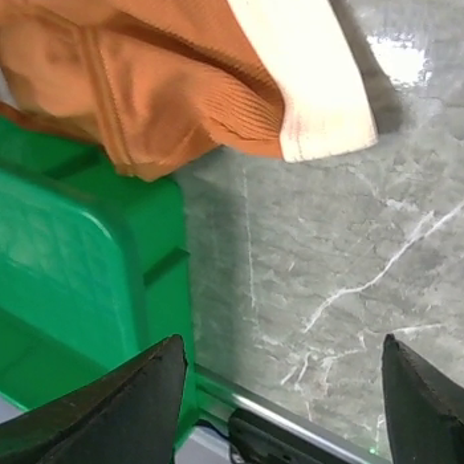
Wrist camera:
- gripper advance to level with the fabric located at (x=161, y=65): 4.7in.
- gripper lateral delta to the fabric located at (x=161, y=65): 2.0in to the left.
